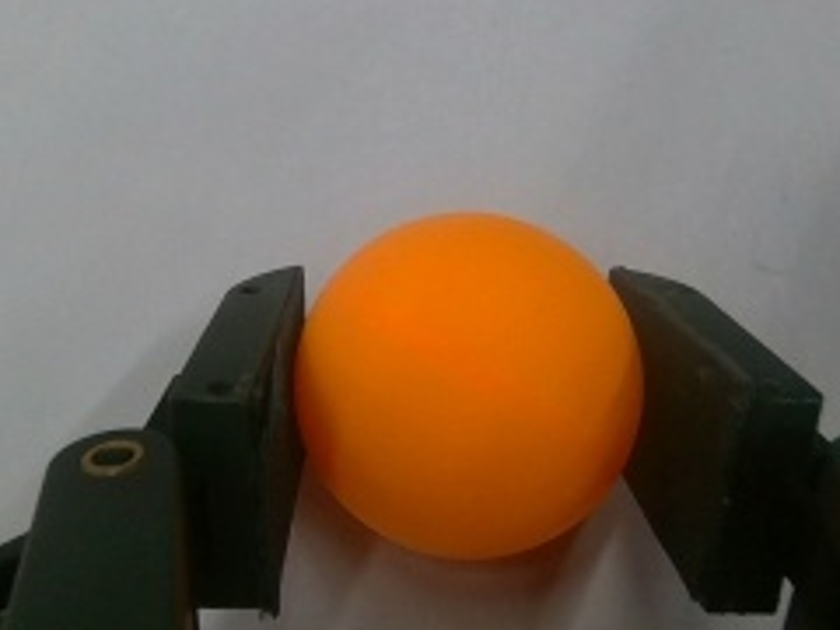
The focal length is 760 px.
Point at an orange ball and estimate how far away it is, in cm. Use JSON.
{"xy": [470, 386], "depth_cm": 6.5}
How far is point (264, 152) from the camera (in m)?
0.132
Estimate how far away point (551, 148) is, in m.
0.136
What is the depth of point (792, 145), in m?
0.138
